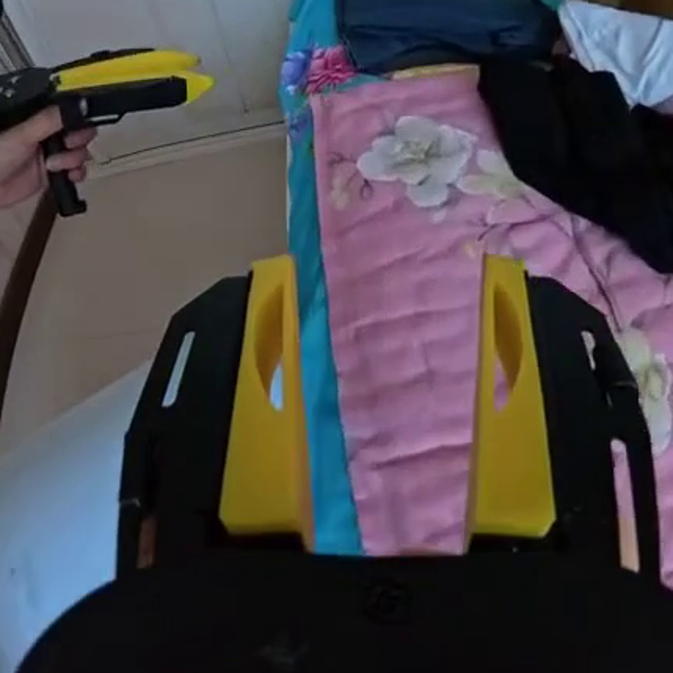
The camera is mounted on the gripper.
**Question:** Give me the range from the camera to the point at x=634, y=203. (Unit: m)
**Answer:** 0.327

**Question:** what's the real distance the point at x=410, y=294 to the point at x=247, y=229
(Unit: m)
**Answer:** 0.949

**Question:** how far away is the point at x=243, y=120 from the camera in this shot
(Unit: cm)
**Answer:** 127.4

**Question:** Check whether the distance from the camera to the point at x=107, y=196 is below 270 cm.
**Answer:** yes

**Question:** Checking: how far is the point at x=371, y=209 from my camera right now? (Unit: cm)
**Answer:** 42.9

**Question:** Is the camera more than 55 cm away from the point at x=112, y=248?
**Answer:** yes

